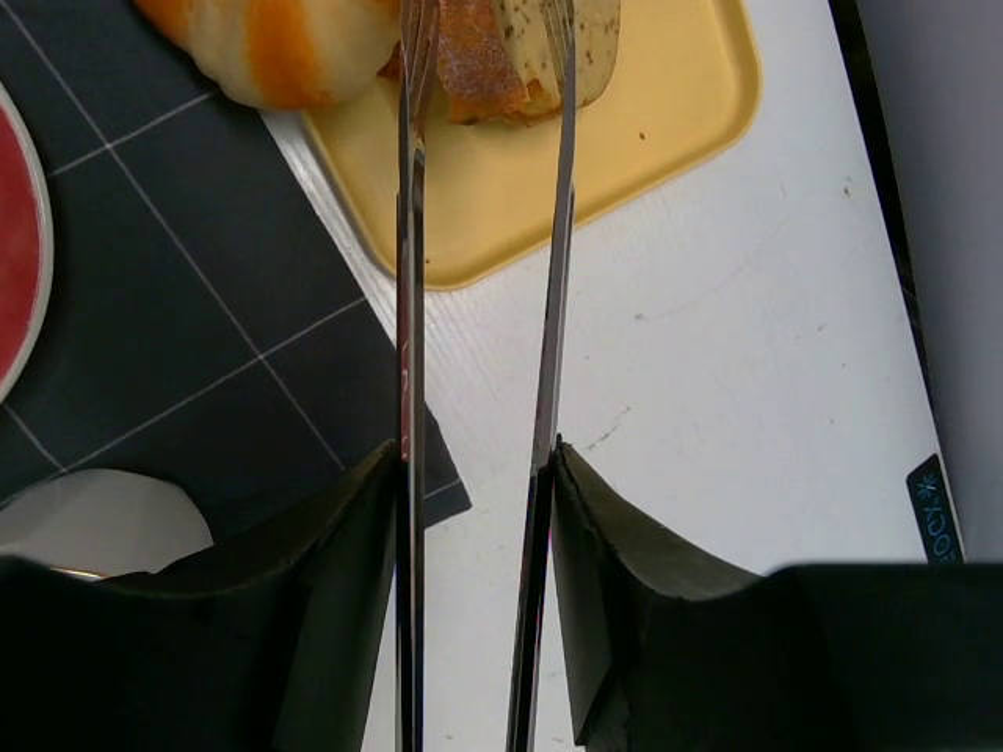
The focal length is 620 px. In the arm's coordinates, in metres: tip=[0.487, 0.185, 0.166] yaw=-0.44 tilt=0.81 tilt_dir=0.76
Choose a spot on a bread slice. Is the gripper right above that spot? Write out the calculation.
Bread slice: pixel (496, 69)
Spot straight below the gripper: (375, 377)
Offset right in the image ~ 0.032 m
Offset up in the image ~ 0.116 m
Image right, in the arm's axes = (cos(yaw), sin(yaw)) = (cos(-0.44), sin(-0.44)) = (0.905, -0.426)
Image up, in the arm's axes = (-sin(yaw), cos(yaw)) = (0.426, 0.905)
Move = offset right * image right + offset up * image up = 0.032 * (0.905, -0.426) + 0.116 * (0.426, 0.905) = (0.078, 0.091) m
New position = tip + move = (0.487, 0.185) + (0.078, 0.091) = (0.565, 0.276) m
Distance to move = sqrt(0.078**2 + 0.091**2) = 0.120 m
Lined up (within 0.02 m)? 0.120 >= 0.02, so no
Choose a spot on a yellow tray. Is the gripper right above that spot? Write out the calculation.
Yellow tray: pixel (680, 101)
Spot straight below the gripper: (375, 377)
Offset right in the image ~ 0.154 m
Offset up in the image ~ 0.137 m
Image right, in the arm's axes = (cos(yaw), sin(yaw)) = (cos(-0.44), sin(-0.44)) = (0.905, -0.426)
Image up, in the arm's axes = (-sin(yaw), cos(yaw)) = (0.426, 0.905)
Move = offset right * image right + offset up * image up = 0.154 * (0.905, -0.426) + 0.137 * (0.426, 0.905) = (0.198, 0.058) m
New position = tip + move = (0.487, 0.185) + (0.198, 0.058) = (0.685, 0.243) m
Distance to move = sqrt(0.198**2 + 0.058**2) = 0.206 m
Lined up (within 0.02 m)? 0.206 >= 0.02, so no
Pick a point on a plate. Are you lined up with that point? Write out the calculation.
Plate: pixel (25, 218)
Spot straight below the gripper: (375, 377)
Offset right in the image ~ -0.121 m
Offset up in the image ~ 0.062 m
Image right, in the arm's axes = (cos(yaw), sin(yaw)) = (cos(-0.44), sin(-0.44)) = (0.905, -0.426)
Image up, in the arm's axes = (-sin(yaw), cos(yaw)) = (0.426, 0.905)
Move = offset right * image right + offset up * image up = -0.121 * (0.905, -0.426) + 0.062 * (0.426, 0.905) = (-0.083, 0.108) m
New position = tip + move = (0.487, 0.185) + (-0.083, 0.108) = (0.404, 0.293) m
Distance to move = sqrt((-0.083)**2 + 0.108**2) = 0.136 m
Lined up (within 0.02 m)? 0.136 >= 0.02, so no
